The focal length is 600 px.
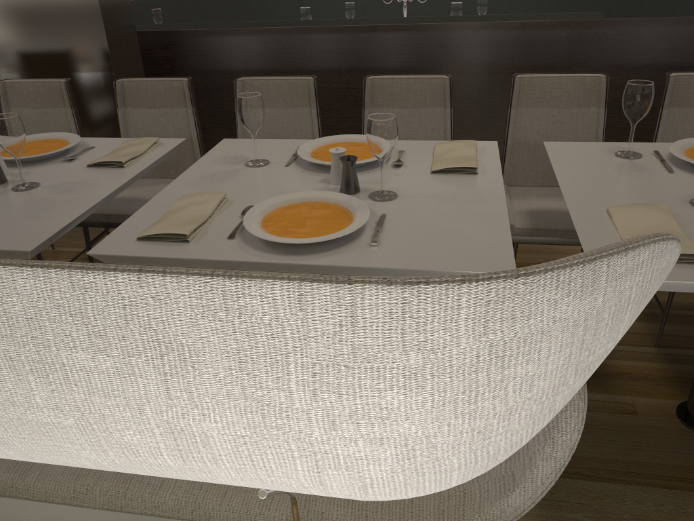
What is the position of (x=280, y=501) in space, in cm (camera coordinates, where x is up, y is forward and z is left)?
(-52, 117, 13)

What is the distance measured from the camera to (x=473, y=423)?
0.70 metres

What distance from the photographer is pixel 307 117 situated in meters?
2.58

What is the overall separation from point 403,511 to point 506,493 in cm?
20

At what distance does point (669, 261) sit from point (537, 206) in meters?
1.58

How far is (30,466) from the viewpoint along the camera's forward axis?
128 cm

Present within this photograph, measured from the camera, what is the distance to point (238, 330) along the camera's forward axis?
659 millimetres

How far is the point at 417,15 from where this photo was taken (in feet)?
17.6

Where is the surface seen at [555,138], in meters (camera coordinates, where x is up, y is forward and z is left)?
(0.39, 2.41, -0.84)

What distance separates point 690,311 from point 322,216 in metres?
1.75

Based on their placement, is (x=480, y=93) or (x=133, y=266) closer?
(x=133, y=266)

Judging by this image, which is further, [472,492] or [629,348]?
[629,348]

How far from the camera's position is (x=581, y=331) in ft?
2.23

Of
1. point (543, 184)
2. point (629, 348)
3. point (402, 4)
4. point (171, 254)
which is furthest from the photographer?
point (402, 4)

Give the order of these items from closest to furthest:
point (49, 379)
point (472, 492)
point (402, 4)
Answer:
point (49, 379)
point (472, 492)
point (402, 4)

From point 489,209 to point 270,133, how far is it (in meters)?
1.31

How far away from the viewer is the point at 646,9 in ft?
16.5

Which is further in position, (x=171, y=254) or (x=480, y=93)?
(x=480, y=93)

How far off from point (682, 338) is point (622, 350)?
0.25 m

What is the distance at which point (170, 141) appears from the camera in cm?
228

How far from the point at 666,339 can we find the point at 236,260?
5.74 feet

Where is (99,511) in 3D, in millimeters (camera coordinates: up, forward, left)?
(-764, 1661, 685)

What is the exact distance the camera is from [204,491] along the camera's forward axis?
1.20 m
